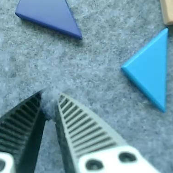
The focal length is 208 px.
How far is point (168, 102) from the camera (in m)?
0.122
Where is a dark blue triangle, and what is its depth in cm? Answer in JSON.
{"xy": [46, 2], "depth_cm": 13.1}
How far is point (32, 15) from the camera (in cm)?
13.2
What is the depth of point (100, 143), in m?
0.085
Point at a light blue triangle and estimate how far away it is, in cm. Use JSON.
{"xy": [150, 69], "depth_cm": 11.7}
